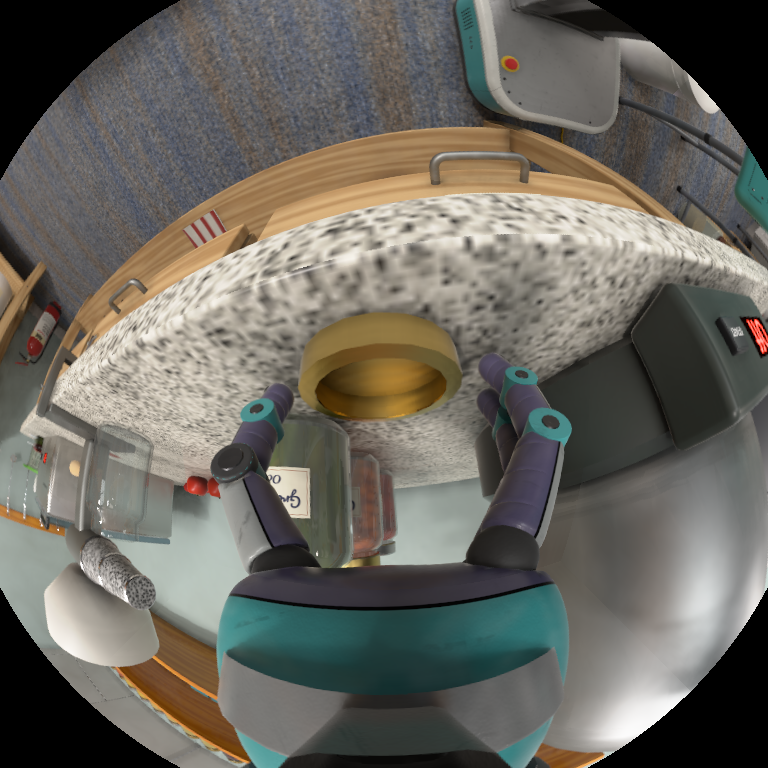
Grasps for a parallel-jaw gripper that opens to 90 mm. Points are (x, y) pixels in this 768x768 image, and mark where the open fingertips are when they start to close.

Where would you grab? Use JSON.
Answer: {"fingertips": [[284, 378], [472, 365]]}

